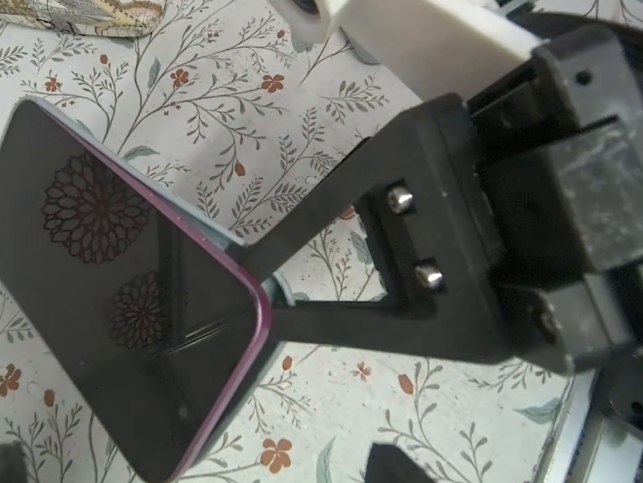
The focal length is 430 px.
the surface at <555, 87> camera distance - 0.106 meters.
nearer to lens (the surface at <561, 232> / the surface at <54, 411>) - The surface at <561, 232>.
the surface at <431, 314> camera distance - 0.126 meters.
true distance the surface at <555, 87> to the surface at <468, 291> - 0.046 meters.
the surface at <337, 136> distance from viewpoint - 0.332 meters.
distance from camera to the surface at <468, 291> - 0.121 meters.
the surface at <239, 144> camera distance - 0.314 meters.
